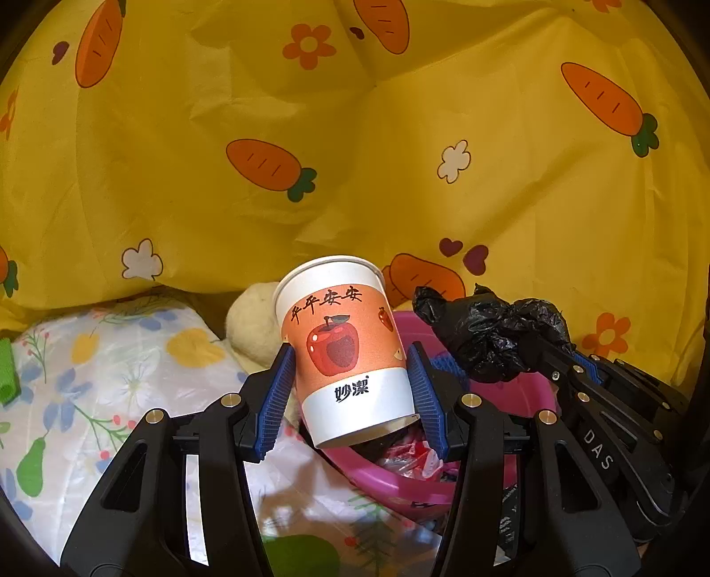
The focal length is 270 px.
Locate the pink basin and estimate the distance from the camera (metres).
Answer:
(391, 484), 0.127 metres

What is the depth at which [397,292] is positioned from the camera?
0.479 meters

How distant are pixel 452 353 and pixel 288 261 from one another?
0.412m

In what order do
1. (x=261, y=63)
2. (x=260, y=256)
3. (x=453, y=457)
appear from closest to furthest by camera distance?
1. (x=453, y=457)
2. (x=261, y=63)
3. (x=260, y=256)

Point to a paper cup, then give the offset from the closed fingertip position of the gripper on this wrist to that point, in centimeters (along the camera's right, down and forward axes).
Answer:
(346,351), offset (-0.2, -0.7, -2.3)

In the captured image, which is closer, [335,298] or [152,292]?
[335,298]

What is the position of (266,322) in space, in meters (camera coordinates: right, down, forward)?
(-0.120, 0.056, 0.363)

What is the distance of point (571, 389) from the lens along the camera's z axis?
86mm

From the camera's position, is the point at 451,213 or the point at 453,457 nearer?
the point at 453,457

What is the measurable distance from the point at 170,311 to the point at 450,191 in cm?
45.7

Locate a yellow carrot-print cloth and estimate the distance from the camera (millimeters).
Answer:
[355, 156], 466 millimeters

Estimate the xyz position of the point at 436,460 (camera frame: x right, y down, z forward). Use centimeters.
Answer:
(8.2, 17.3, 21.2)

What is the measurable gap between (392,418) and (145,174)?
1.252ft

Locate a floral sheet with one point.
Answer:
[111, 355]

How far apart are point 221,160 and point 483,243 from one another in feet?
1.418

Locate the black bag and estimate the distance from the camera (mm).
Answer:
[493,337], 146 mm

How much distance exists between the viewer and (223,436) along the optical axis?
6.1cm

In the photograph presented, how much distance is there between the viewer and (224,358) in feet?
0.988

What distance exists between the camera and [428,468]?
20.7 cm

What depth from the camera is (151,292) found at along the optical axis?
367 mm

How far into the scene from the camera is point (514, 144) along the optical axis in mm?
288

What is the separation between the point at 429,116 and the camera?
36.5 cm
